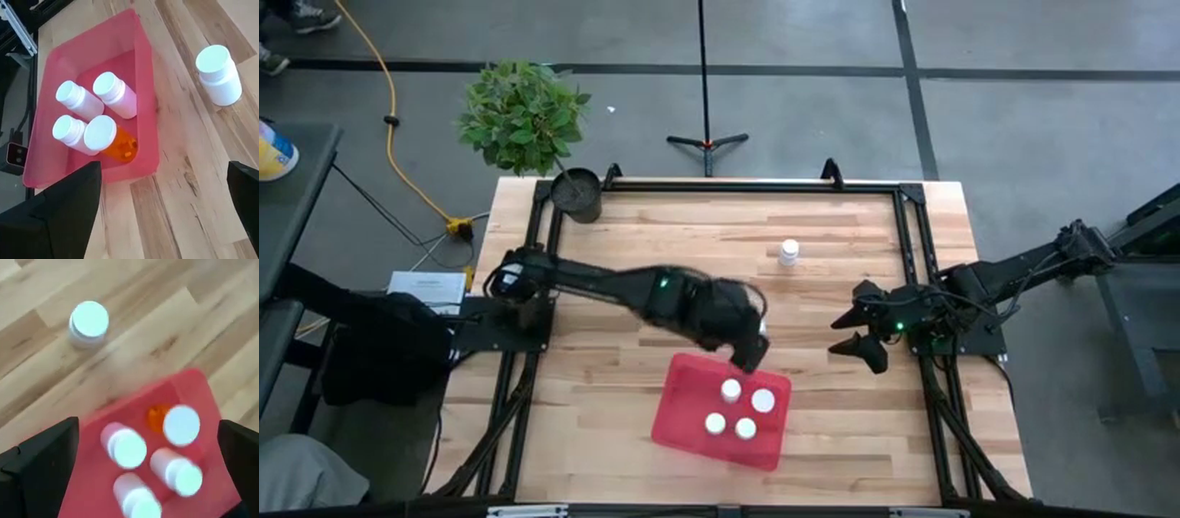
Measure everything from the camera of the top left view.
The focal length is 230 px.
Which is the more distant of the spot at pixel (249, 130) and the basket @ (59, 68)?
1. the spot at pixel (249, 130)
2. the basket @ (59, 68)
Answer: 2
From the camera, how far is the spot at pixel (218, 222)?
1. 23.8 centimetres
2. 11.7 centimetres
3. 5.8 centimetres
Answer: 1
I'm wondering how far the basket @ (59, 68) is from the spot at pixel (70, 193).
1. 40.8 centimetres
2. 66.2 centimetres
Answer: 1
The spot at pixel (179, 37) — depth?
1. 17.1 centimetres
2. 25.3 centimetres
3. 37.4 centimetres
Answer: 3
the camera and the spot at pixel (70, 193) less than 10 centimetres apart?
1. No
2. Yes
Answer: 2
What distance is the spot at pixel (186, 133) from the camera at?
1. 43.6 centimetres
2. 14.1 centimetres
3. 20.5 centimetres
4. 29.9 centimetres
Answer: 4
